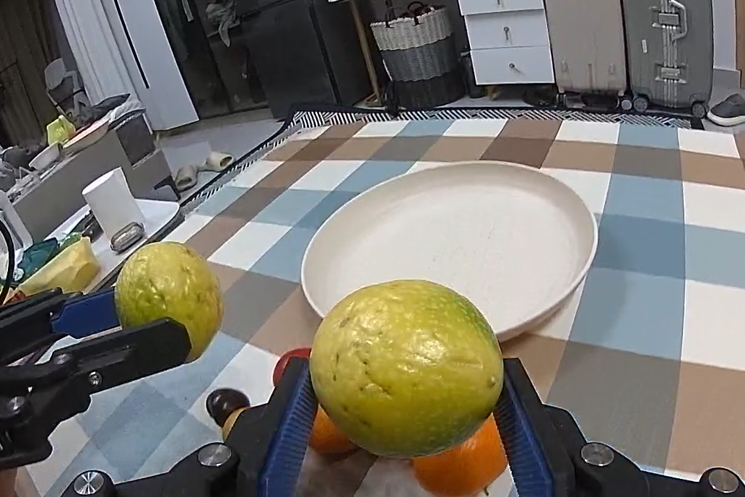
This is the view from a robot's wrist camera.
Q: Report the depth value at the empty cream plate. [cm] Return JSON.
A: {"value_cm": 32.3}
Q: Report the depth value at the yellow-green guava. [cm] Return JSON.
A: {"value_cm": 10.0}
Q: Report the depth value at the low side table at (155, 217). [cm] Return JSON.
A: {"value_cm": 81.9}
Q: the yellow-green guava how wide
[cm] Return JSON.
A: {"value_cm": 4.9}
